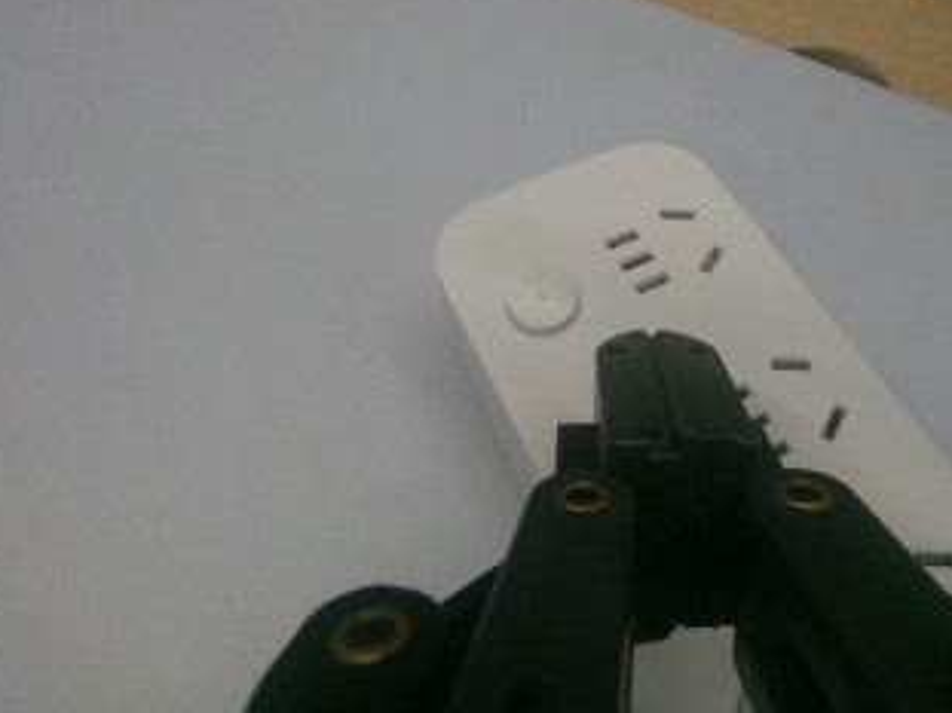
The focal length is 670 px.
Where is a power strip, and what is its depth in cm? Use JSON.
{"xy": [650, 307], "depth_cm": 13.4}
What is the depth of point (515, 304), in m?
0.132
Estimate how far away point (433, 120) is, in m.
0.202
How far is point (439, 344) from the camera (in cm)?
16.5
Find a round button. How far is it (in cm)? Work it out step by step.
Pixel: (543, 304)
Endpoints: (506, 302), (577, 302)
Span in the image = 577 - 506 = 71 px
Real span: about 1.4 cm
Distance from the camera = focal length * real span / span in the image = 670 * 1.4 / 71 = 13.2 cm
